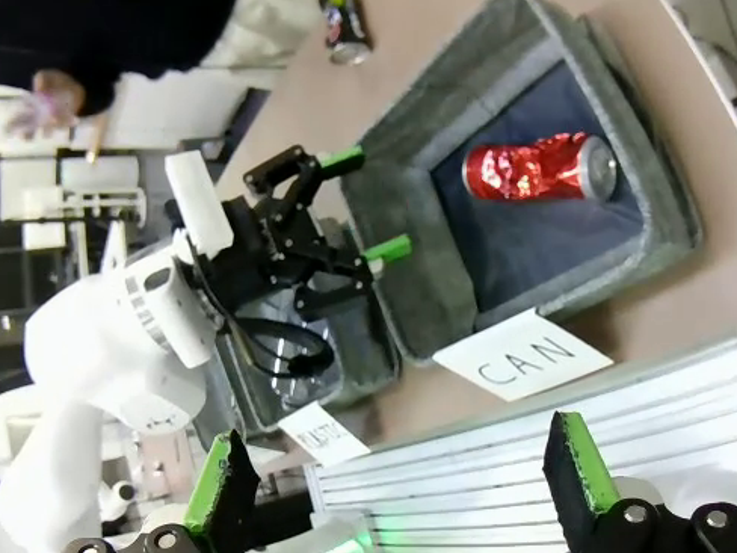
The spot at pixel column 14, row 153 farther than the spot at pixel column 595, row 133 by in centimetres? Leave out the unit.
=> 372.4
Check whether the distance from the camera to the spot at pixel column 565, row 200 is below 56 centimeters.
=> yes
Find the depth of the spot at pixel column 733, row 106. In centimetres, please. Leave out the unit.
=> 31.8
From where this photo was taken, how far away is the spot at pixel column 147, row 135 in centimetres? Leave out the unit.
=> 266.3
I need to know which is nearer the camera, the spot at pixel column 397, row 20 or the spot at pixel column 615, row 284.
=> spot at pixel column 615, row 284
In the actual world, the spot at pixel column 397, row 20 is how far from the spot at pixel column 565, row 200 in centimetres? Leave out the unit.
=> 34.0
